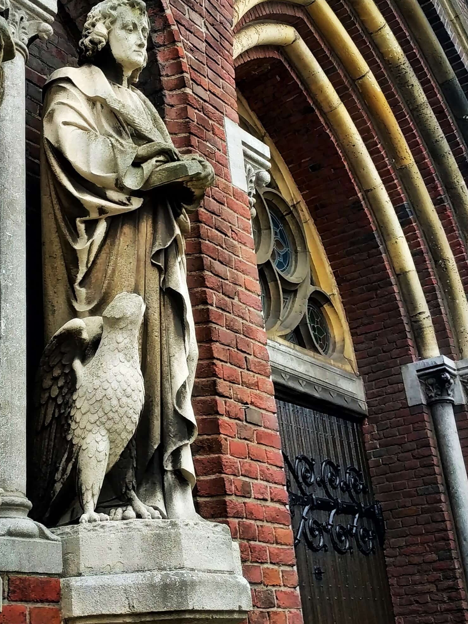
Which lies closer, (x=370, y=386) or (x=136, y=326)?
(x=136, y=326)

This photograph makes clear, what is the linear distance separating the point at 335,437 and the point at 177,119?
3.69m

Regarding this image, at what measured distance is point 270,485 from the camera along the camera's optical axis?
4.38 m

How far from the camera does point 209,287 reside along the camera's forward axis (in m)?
4.37

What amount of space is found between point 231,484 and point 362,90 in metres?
5.22

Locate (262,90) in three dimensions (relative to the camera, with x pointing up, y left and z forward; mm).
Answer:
(1823, -236, 7978)

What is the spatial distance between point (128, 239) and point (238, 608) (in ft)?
4.34

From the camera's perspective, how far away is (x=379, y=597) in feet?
24.2

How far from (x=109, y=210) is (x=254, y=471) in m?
1.39

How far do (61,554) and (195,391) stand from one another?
123 cm

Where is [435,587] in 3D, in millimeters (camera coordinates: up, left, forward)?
(-1992, -1451, 7460)

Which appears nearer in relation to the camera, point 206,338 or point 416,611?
point 206,338

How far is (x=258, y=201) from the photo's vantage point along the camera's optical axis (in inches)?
307

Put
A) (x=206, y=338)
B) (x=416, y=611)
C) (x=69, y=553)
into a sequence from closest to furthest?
(x=69, y=553), (x=206, y=338), (x=416, y=611)

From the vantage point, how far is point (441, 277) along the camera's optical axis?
8.72 meters

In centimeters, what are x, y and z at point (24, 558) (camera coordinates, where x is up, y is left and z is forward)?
(-74, 63, 293)

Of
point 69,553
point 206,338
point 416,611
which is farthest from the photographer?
point 416,611

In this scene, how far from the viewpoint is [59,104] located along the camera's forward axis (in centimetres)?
362

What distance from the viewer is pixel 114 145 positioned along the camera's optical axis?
3554mm

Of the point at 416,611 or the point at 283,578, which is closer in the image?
the point at 283,578

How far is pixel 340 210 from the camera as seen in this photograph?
8.43m

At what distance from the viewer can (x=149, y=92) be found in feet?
15.2

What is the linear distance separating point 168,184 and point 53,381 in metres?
0.81
